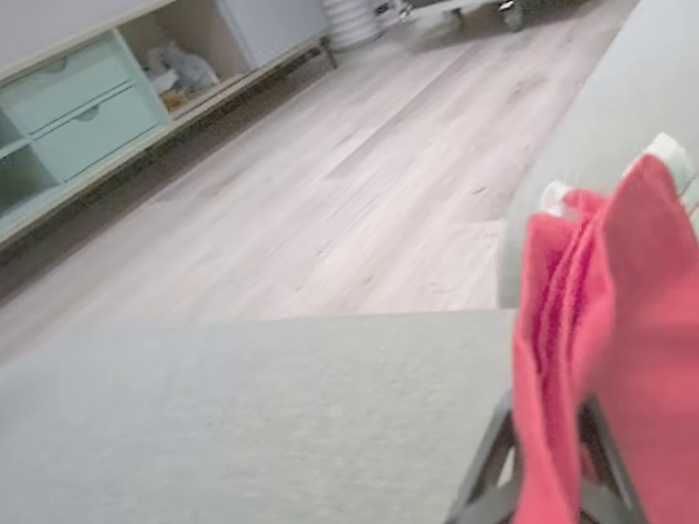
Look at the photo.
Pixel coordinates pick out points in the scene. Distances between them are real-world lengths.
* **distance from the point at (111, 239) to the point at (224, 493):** 202 centimetres
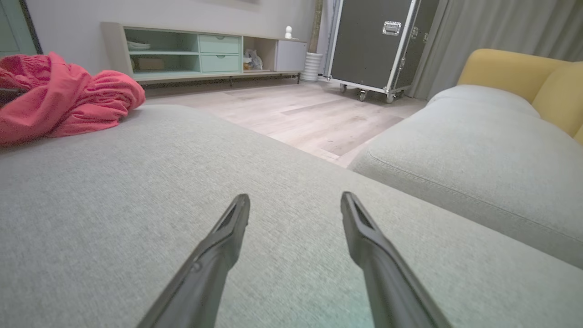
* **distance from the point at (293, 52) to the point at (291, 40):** 12 centimetres
